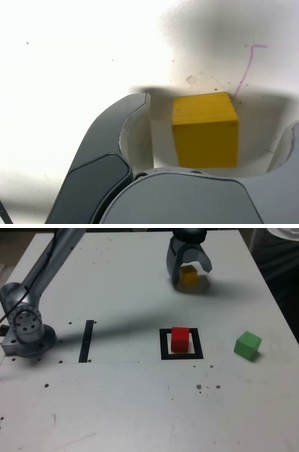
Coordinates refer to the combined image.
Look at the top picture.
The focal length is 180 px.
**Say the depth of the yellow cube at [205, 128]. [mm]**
Its depth is about 112 millimeters.

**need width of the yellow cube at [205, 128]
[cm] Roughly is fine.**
Roughly 4 centimeters.

